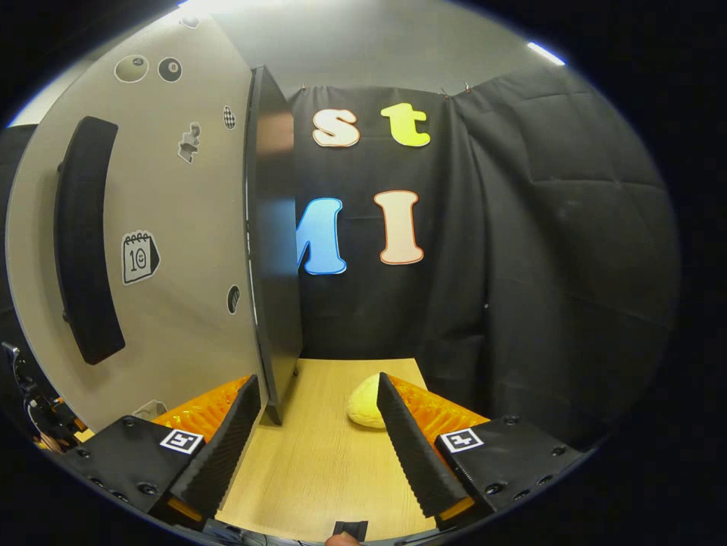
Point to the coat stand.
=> Can't see any coat stand
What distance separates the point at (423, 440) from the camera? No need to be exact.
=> 73 mm
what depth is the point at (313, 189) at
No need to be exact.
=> 797 mm
